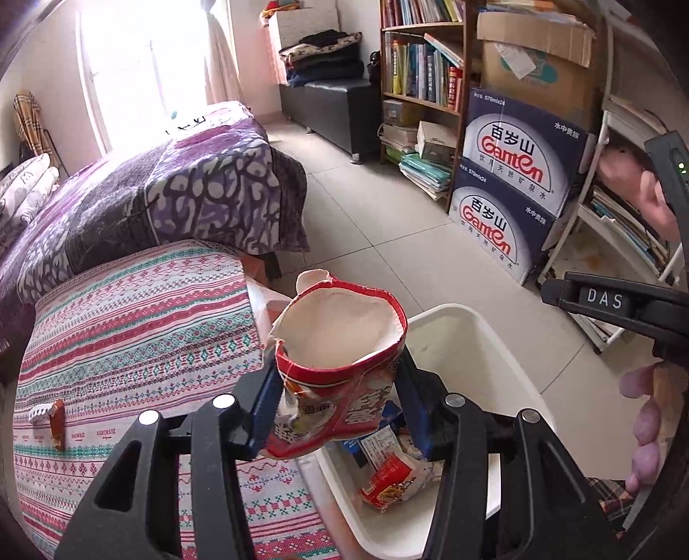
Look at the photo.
| the point at 374,152 vs the point at 211,258 nearer camera | The point at 211,258 |
| farther of the point at 252,430 and the point at 421,355 | The point at 421,355 |
| depth to the point at 253,480 | 0.176 m |
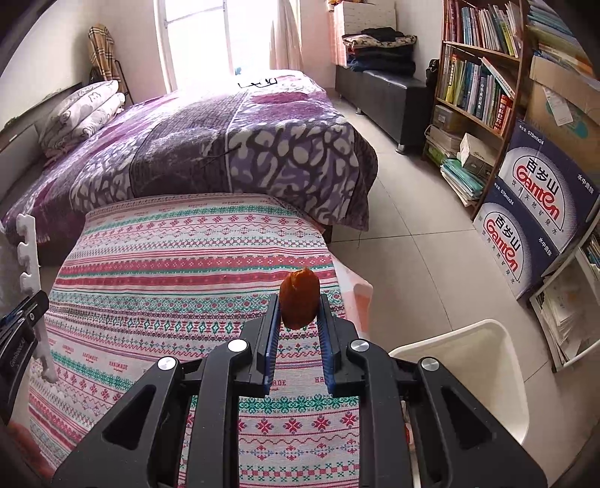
| the point at 213,264 vs the point at 399,286 nearer camera | The point at 213,264 |
| farther of the point at 342,235 and the point at 309,192 | The point at 342,235 |
| depth to the point at 365,95 | 1.299 m |
